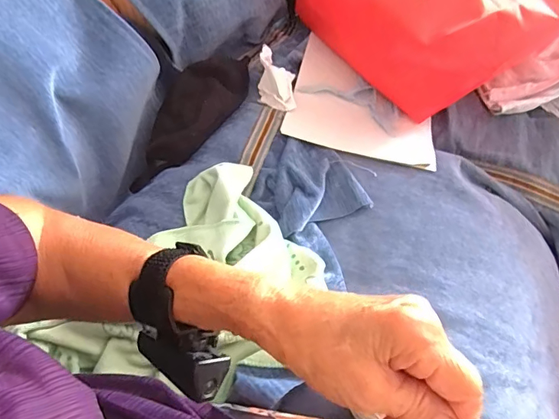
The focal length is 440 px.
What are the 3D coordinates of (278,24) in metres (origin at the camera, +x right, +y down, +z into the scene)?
(-0.002, -0.303, 0.724)

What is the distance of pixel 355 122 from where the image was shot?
1.906 feet

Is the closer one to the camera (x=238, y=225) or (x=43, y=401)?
(x=43, y=401)

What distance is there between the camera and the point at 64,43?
0.51m

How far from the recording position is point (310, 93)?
60.5 centimetres

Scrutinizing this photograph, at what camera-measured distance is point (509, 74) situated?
638 millimetres

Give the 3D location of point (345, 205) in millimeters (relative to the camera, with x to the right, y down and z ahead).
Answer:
(74, -5, 508)

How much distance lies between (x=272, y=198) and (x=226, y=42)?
0.975ft

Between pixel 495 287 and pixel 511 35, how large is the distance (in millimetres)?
286

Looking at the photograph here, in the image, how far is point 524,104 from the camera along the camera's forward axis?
1.988 feet

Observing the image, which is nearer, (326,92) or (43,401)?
(43,401)

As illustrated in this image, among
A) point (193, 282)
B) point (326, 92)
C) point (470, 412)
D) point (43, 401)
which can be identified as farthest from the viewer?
point (326, 92)

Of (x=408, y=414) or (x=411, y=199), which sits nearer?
(x=408, y=414)

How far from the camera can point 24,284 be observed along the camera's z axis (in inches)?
11.16

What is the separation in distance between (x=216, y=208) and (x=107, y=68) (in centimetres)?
22.5

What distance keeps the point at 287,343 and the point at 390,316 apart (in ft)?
0.17

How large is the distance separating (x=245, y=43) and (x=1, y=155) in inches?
15.25

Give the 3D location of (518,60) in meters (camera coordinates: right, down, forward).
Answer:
(0.296, -0.186, 0.562)

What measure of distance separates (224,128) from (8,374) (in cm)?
38.8

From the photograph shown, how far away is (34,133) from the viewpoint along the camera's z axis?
1.558 ft

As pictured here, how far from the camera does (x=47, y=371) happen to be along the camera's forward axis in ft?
0.70

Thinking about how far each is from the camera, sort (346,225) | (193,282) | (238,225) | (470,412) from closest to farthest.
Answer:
1. (470,412)
2. (193,282)
3. (238,225)
4. (346,225)

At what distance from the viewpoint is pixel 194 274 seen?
26.8 cm
